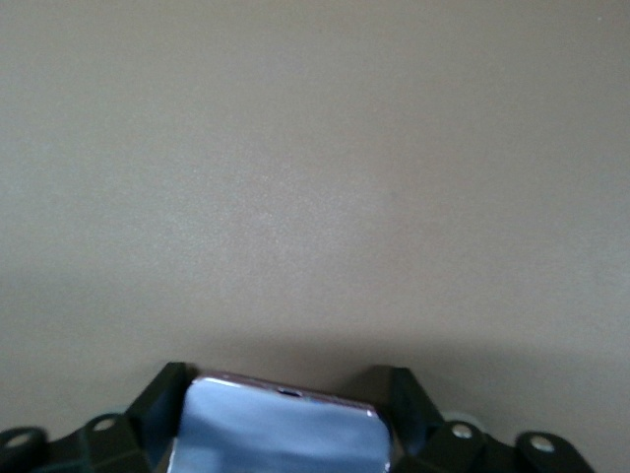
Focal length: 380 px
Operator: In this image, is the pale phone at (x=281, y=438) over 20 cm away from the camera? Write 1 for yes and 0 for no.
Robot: 0
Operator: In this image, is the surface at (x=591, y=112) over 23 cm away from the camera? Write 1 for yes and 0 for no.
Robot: 0
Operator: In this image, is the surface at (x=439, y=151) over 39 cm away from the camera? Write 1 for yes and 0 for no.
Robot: 0
